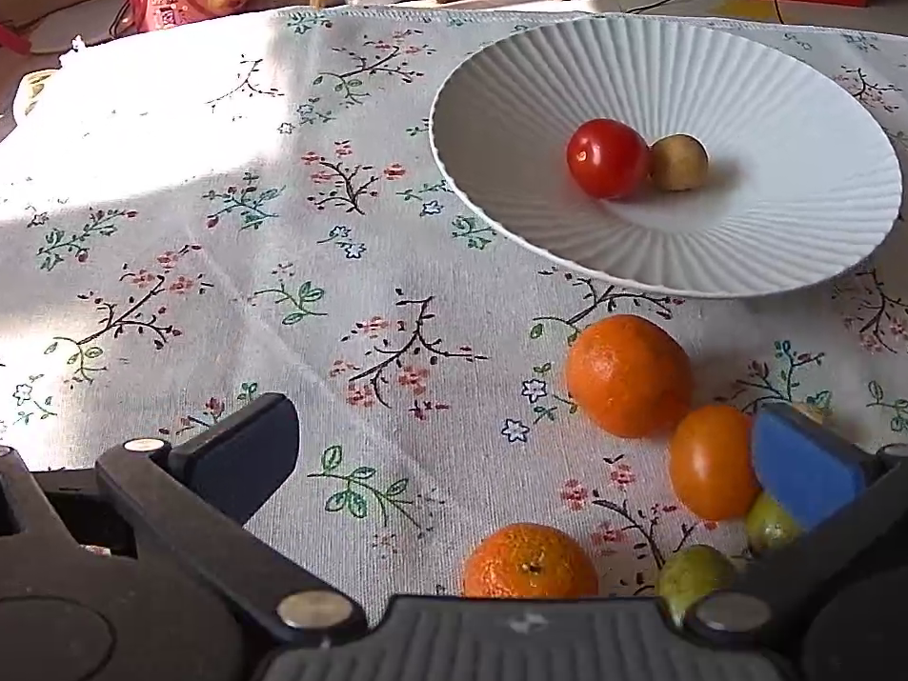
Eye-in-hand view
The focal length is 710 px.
<question>Pushing the white ribbed plate located at (804,193) leftward: does that bring it nearer the image centre?</question>
<answer>yes</answer>
<question>Say the red tomato located at (608,154) is blown rightward. Does it drift toward the edge or the middle of the image?</question>
<answer>the edge</answer>
<question>From the middle of the image, which direction, left or right, should a sideways sweep go so that it meets the white ribbed plate located at (804,193) on its way to the border?</question>
<answer>right</answer>
